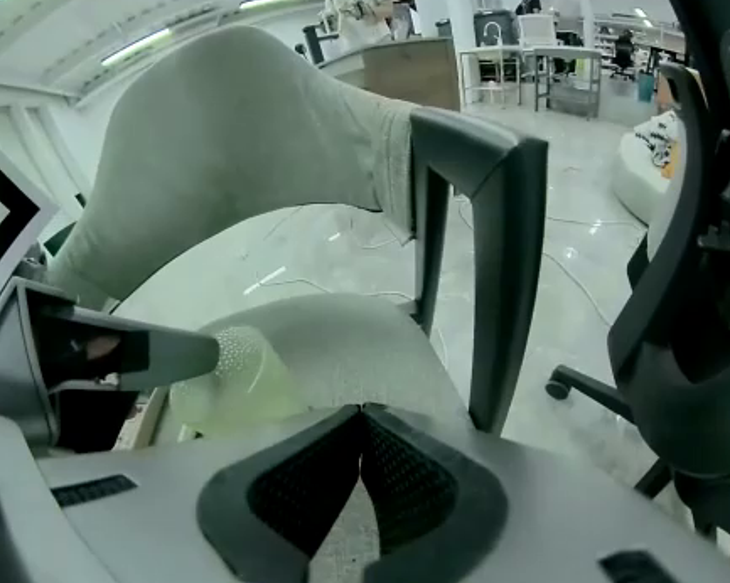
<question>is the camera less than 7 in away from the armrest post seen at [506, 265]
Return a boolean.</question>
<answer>True</answer>
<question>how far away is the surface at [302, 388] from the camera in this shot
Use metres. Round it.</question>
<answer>0.23 m</answer>
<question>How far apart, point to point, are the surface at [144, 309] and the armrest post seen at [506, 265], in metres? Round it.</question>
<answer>1.88 m</answer>
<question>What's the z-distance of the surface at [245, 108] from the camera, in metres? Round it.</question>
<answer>0.26 m</answer>
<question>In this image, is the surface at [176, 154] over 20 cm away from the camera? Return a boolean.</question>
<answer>True</answer>
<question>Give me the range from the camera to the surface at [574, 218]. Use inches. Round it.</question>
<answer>36 in</answer>
